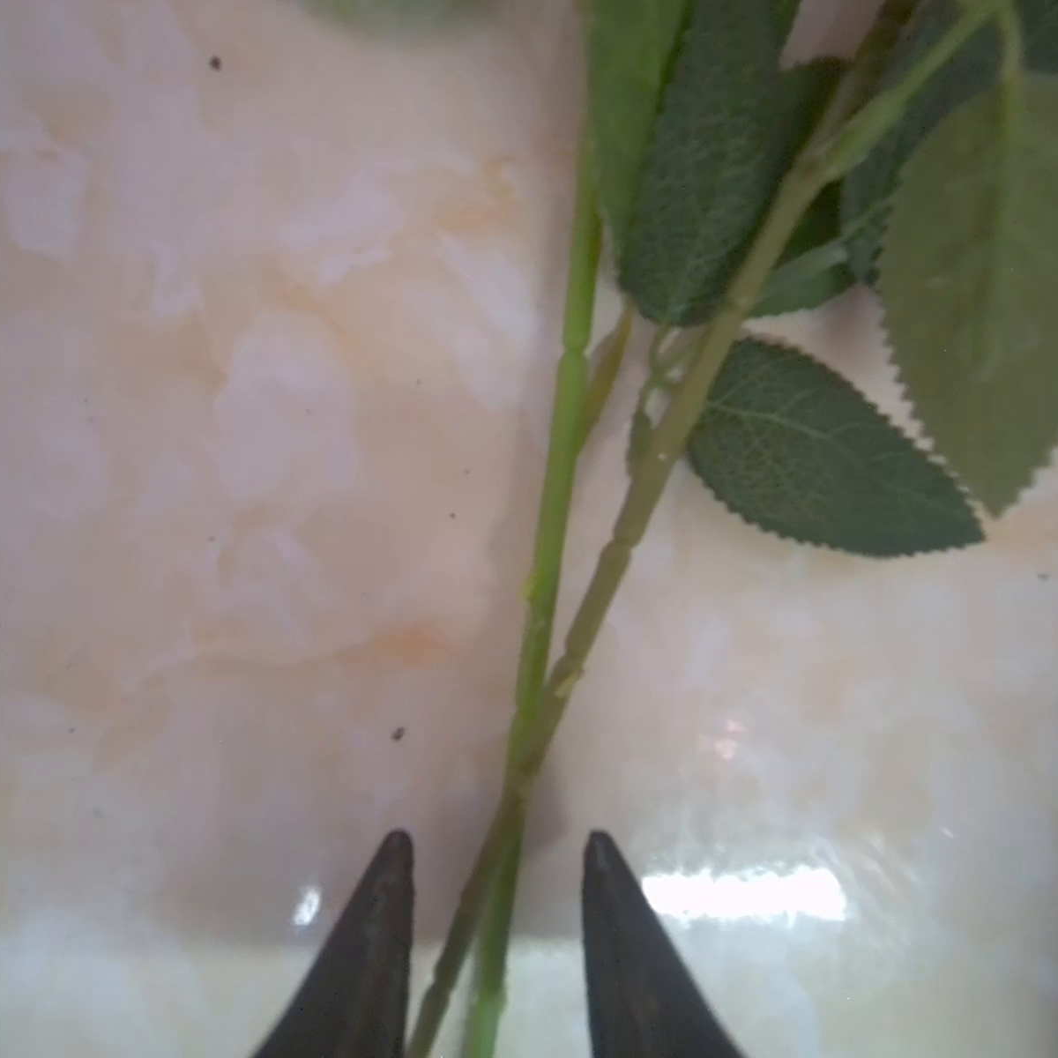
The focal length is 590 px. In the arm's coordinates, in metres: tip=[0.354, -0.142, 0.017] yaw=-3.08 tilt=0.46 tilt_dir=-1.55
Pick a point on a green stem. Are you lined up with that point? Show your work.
Green stem: pixel (830, 156)
Where the gripper would land: (487, 837)
Gap right in the image ≈ 0.046 m
Gap up in the image ≈ 0.096 m
Image right, in the arm's axes = (cos(yaw), sin(yaw)) = (cos(-3.08), sin(-3.08)) = (-0.998, -0.062)
Image up, in the arm's axes = (-sin(yaw), cos(yaw)) = (0.062, -0.998)
Move = gap right · image right + gap up · image up = 0.046 · (-0.998, -0.062) + 0.096 · (0.062, -0.998) = (-0.040, -0.099) m
Goal = tip + move = (0.354, -0.142) + (-0.040, -0.099) = (0.314, -0.241) m
Distance to move = √((-0.040)² + (-0.099)²) = 0.107 m
Lined up (within 0.02 m)? 0.107 ≥ 0.02, so no
